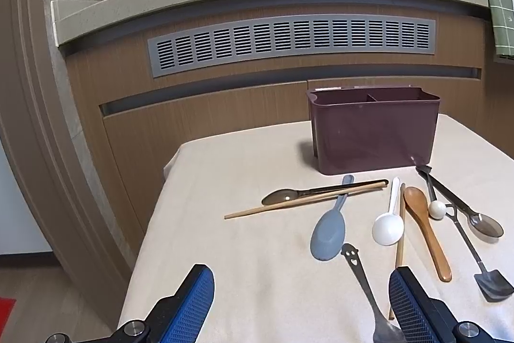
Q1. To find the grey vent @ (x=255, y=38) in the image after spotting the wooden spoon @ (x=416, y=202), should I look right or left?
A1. Left

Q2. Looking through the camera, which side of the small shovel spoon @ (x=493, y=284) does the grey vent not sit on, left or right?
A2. Right

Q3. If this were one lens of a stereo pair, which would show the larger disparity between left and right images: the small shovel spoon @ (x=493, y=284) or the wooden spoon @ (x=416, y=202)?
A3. The small shovel spoon

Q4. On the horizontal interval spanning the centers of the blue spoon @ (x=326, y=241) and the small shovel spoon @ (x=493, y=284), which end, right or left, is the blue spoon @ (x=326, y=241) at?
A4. Left

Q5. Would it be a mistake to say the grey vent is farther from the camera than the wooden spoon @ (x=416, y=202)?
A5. No

